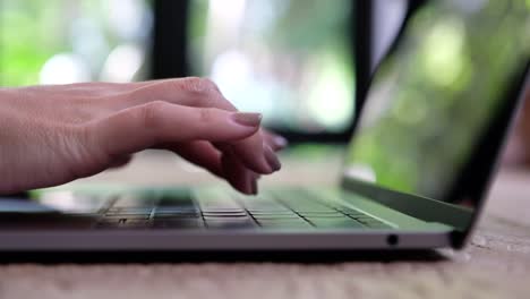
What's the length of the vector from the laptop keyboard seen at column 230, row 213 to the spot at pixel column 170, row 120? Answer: 1.7 inches
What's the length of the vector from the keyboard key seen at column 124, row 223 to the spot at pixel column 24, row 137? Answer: 2.1 inches
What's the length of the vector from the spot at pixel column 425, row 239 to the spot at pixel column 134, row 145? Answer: 4.2 inches
